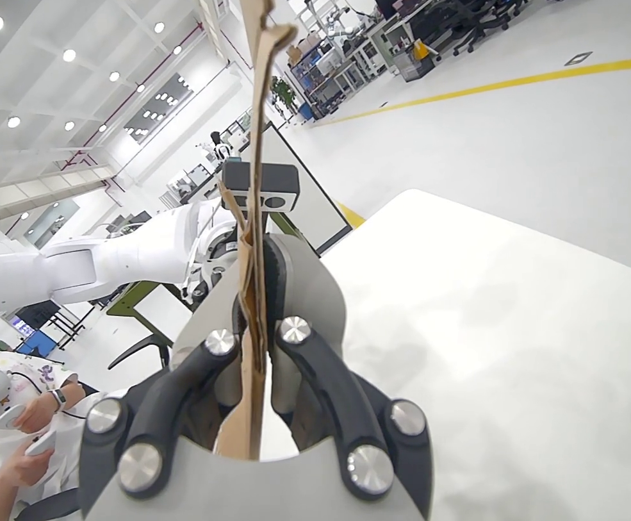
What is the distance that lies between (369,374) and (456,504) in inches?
5.97

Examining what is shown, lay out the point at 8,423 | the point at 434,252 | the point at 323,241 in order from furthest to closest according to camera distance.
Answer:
1. the point at 323,241
2. the point at 8,423
3. the point at 434,252

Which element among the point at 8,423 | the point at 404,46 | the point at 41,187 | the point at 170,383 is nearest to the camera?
the point at 170,383

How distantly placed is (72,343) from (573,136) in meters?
5.343

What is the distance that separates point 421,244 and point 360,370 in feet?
0.690

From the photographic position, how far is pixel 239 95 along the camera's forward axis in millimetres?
4983

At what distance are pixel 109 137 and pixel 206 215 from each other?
21.508ft

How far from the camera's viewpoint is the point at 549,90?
143.8cm

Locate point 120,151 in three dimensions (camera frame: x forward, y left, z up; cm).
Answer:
(513.1, 363.2, 205.6)

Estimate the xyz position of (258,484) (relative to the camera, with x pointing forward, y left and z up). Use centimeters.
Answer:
(5.7, 1.1, -4.3)

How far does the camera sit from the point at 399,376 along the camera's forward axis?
1.129ft

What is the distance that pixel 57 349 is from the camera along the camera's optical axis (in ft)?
12.084

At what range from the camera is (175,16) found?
4788mm

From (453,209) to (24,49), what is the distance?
5.597 meters

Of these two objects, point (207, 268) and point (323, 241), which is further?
point (323, 241)

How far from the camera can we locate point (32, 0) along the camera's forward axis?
2.864m

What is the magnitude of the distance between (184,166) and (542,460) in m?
5.628

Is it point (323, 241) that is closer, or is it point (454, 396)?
point (454, 396)

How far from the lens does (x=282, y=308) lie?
0.327 feet

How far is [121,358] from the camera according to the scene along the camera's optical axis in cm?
93.6

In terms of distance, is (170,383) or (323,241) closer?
(170,383)

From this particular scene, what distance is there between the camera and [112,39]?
4.273m

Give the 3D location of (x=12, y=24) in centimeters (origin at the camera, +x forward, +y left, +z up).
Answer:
(289.9, 370.3, 292.9)
